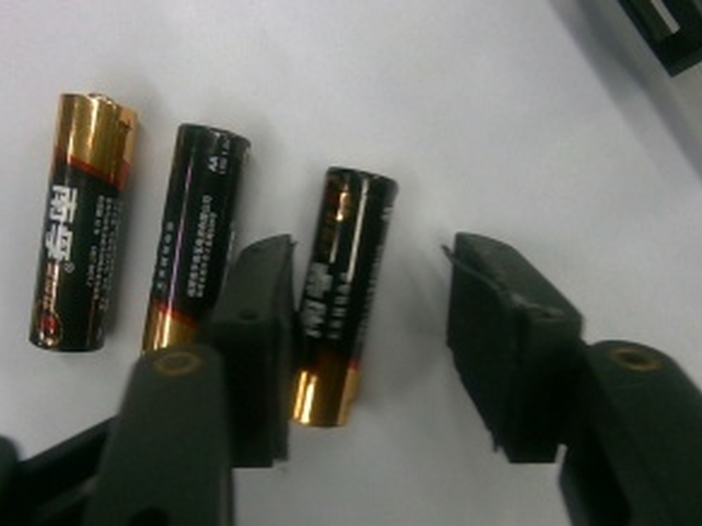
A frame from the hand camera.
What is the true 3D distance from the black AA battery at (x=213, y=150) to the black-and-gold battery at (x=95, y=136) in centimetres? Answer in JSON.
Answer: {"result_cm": 2.3}
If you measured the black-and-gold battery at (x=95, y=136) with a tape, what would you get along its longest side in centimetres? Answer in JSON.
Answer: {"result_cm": 4.9}
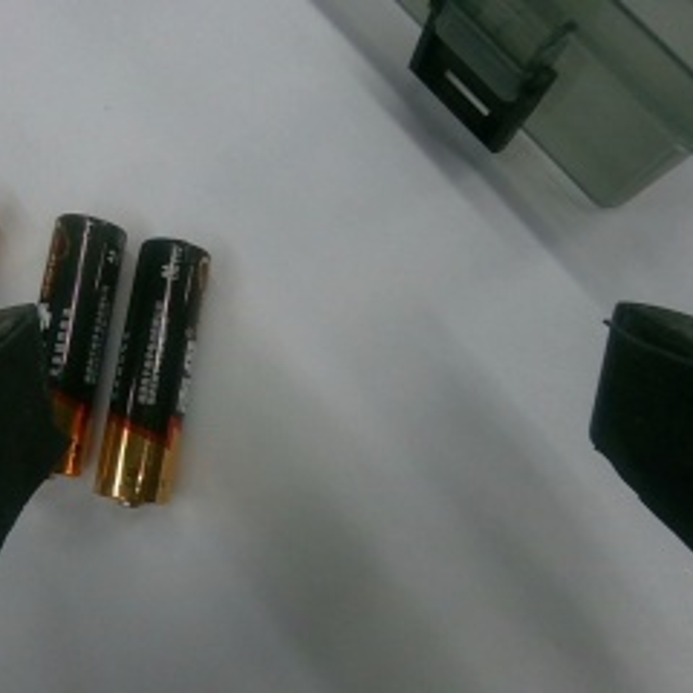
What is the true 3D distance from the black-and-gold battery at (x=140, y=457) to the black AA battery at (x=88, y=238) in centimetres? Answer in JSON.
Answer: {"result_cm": 4.3}
